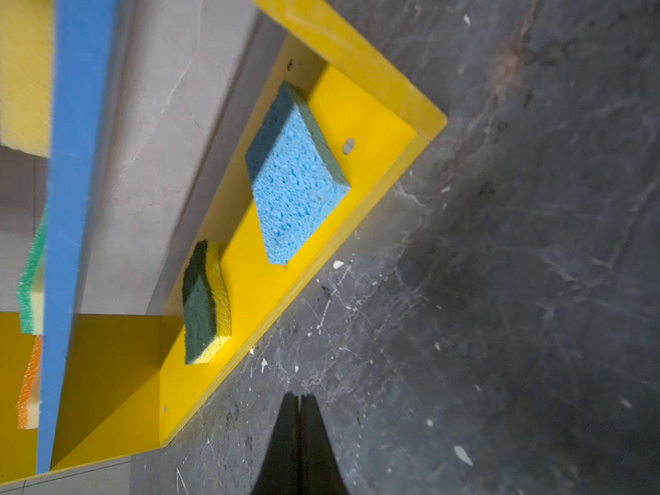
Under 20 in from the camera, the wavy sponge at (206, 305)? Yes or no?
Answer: Yes
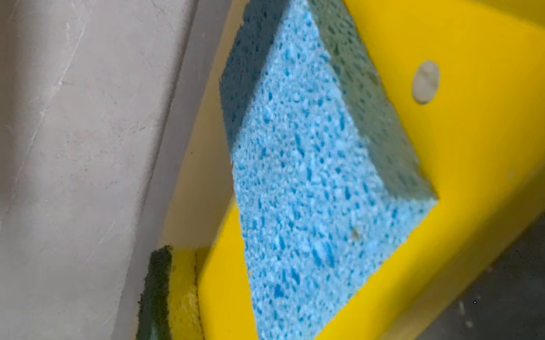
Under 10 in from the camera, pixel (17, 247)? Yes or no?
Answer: No
